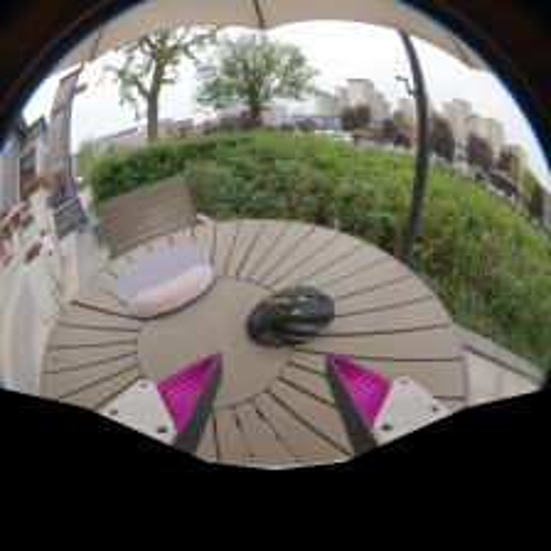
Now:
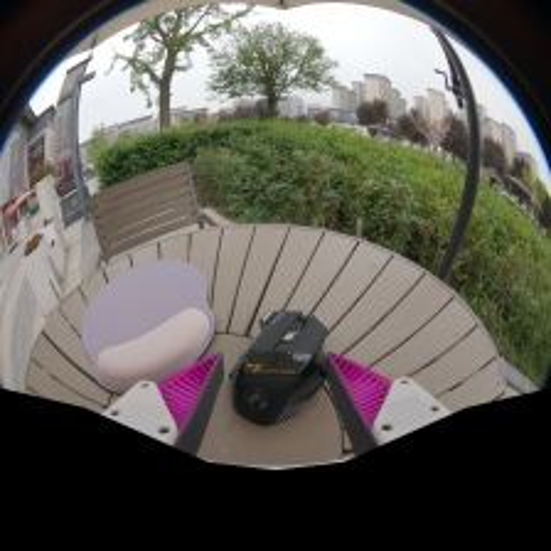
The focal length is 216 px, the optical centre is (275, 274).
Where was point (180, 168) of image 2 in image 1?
[176, 180]
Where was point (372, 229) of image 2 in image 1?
[348, 229]
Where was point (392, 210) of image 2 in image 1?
[364, 209]
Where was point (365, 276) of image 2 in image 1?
[315, 247]
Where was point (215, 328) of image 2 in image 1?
[215, 276]
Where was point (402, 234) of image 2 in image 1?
[374, 231]
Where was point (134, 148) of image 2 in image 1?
[126, 161]
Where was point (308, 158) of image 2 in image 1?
[288, 168]
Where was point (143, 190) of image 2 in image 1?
[146, 199]
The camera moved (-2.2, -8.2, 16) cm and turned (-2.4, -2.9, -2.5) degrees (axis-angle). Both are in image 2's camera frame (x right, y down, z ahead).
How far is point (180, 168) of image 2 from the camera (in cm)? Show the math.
Same point in image 1: (176, 180)
Lens distortion: too large to triangulate
Depth by eye ≈ 80.1 cm
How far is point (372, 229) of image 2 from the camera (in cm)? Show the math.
Same point in image 1: (348, 229)
Lens distortion: too large to triangulate
Depth by eye ≈ 143.5 cm
